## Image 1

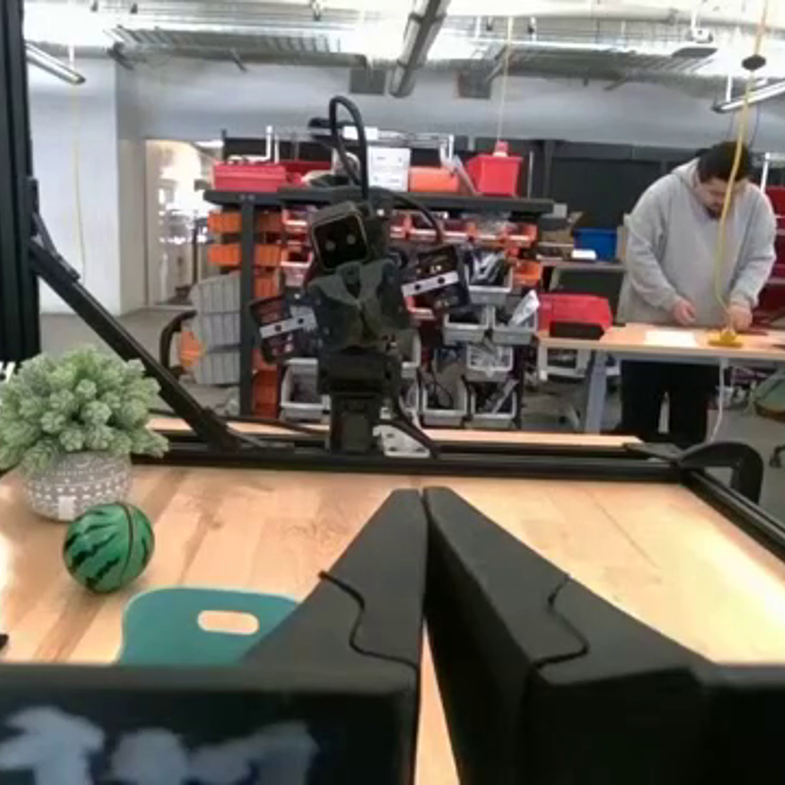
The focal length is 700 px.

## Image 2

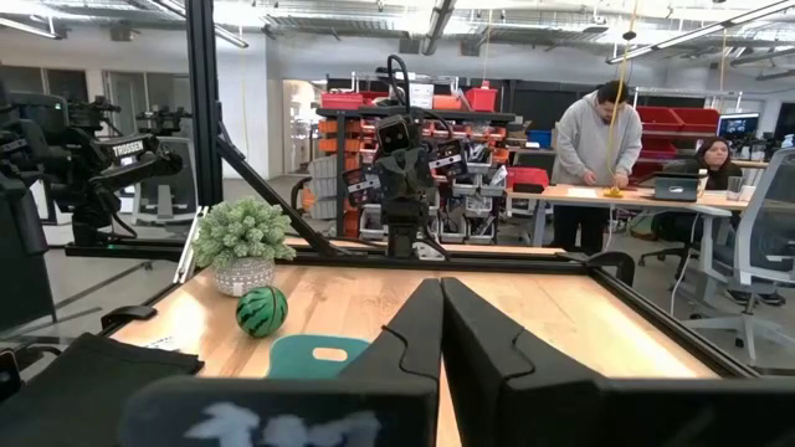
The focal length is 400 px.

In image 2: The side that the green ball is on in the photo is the left.
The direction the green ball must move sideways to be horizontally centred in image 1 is right.
